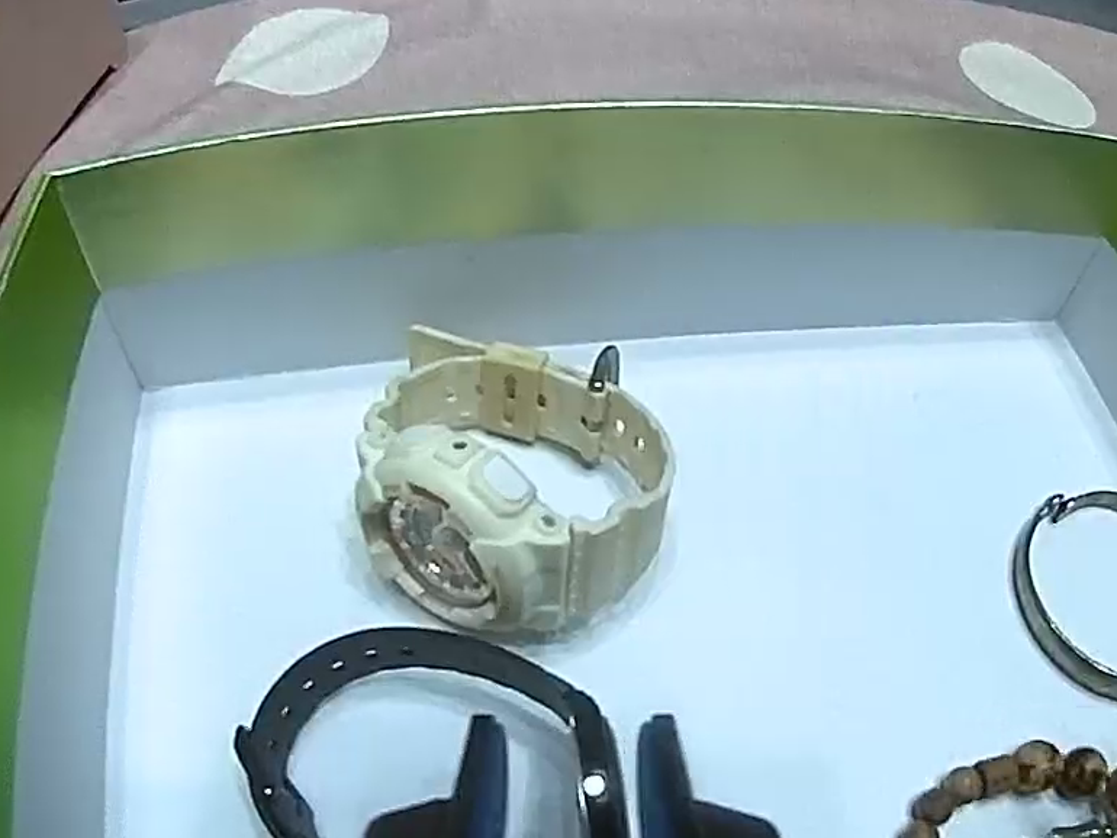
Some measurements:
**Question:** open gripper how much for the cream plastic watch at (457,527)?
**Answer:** ~5.7 cm

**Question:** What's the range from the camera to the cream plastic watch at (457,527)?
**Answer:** ~15.6 cm

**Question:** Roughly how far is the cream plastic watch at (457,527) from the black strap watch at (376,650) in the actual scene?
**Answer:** ~3.0 cm

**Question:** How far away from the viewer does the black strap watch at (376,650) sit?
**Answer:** ~16.5 cm

